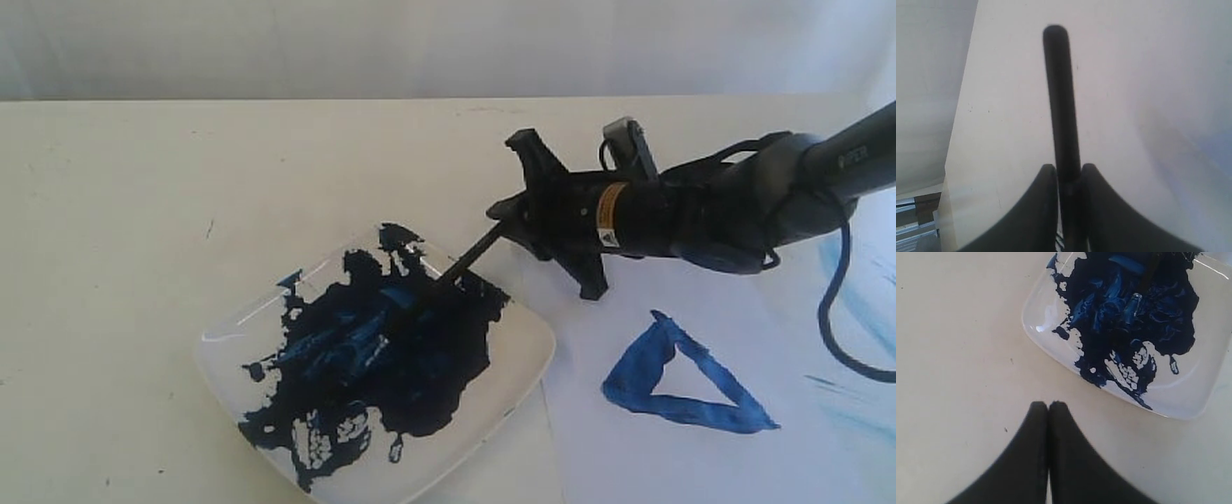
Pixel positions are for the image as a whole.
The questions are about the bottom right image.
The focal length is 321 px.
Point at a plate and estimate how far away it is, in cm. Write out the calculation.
Position in the image: (1215, 328)
Edge pixels: (1046, 269), (1224, 355)
Span in pixels = √((1224 - 1046)² + (355 - 269)²) = 198 px
Actual span ≈ 24.4 cm
Depth = focal length × actual span / span in pixels = 321 × 24.4 / 198 = 39.6 cm
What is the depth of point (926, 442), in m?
0.329
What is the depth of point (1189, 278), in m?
0.431
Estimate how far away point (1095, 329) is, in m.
0.396
